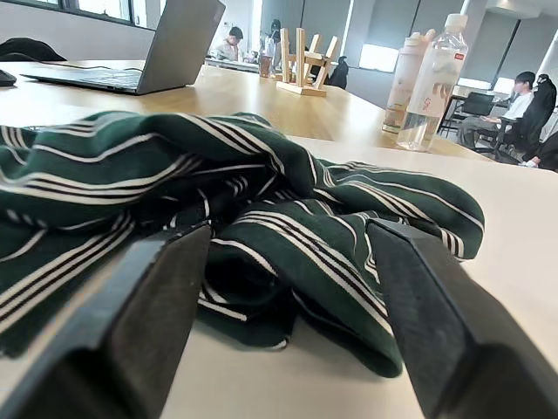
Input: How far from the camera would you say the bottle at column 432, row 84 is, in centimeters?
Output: 44.0 cm
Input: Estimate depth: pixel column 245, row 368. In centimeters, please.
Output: 9.7 cm
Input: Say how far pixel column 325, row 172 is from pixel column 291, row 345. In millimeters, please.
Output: 99 mm
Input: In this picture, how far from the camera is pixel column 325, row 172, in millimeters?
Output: 162 mm
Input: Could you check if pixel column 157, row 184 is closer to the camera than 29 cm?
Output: Yes
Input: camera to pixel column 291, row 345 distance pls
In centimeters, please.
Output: 10.8 cm
